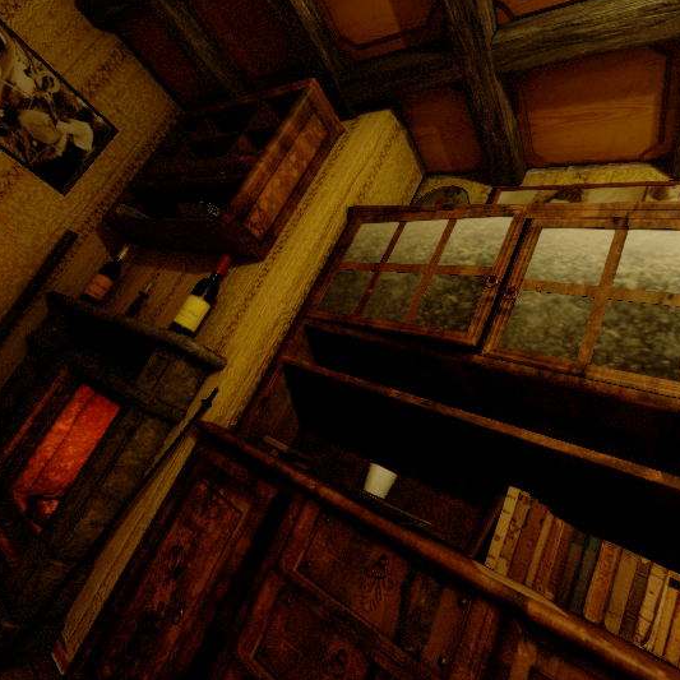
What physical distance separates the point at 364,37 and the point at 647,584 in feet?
8.08

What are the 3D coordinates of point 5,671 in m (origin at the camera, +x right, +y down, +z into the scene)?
(-1.08, 1.08, 1.40)

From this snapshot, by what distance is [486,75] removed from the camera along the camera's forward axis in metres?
1.78

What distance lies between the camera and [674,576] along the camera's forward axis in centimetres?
101

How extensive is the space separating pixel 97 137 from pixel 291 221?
171cm

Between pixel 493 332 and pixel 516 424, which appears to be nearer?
pixel 493 332

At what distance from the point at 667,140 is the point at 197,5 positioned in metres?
2.56

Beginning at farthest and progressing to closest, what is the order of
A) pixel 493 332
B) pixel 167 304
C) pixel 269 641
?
pixel 167 304 → pixel 493 332 → pixel 269 641

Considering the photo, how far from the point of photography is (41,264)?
2747 mm

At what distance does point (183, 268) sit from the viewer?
8.20ft

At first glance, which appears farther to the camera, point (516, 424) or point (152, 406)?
point (152, 406)

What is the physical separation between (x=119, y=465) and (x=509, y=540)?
1481 millimetres

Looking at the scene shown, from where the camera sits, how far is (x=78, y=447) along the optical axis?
2603 millimetres

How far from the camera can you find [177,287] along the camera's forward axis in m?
2.41

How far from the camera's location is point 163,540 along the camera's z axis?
1.49m

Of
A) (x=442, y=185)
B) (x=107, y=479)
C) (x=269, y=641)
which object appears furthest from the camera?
(x=442, y=185)

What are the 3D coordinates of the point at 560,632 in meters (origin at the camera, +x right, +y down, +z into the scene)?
(0.45, 0.59, 0.81)

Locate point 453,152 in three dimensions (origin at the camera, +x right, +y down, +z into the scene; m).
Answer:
(0.68, -1.12, 2.40)

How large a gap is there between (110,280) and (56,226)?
520 mm

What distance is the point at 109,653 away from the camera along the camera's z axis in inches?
53.8

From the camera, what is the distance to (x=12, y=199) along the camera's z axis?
258cm

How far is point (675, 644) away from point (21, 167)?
3654 millimetres

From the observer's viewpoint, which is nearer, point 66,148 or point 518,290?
point 518,290
